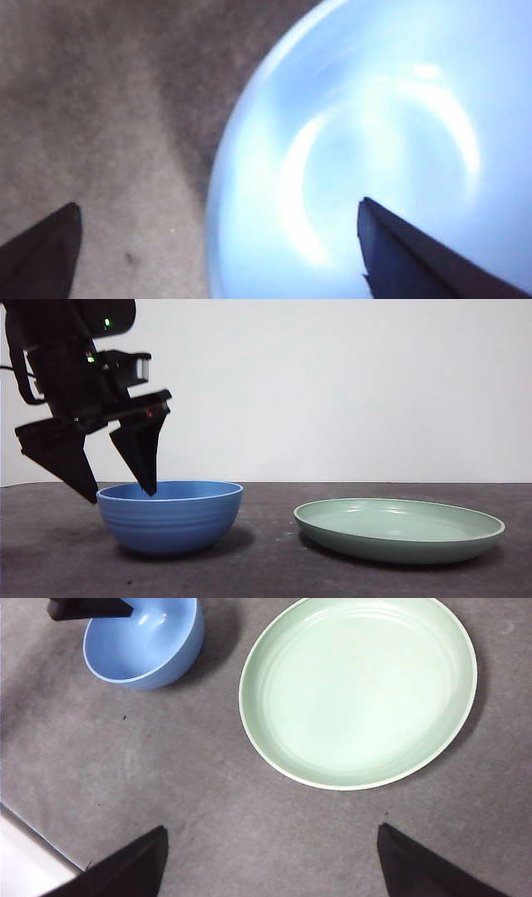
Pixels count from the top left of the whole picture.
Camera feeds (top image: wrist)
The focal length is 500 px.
side offset from the jaws to the bowl seen at column 412, row 161:
6.3 cm to the right
approach-axis distance from the gripper tips to the bowl seen at column 412, row 161:
4.6 cm
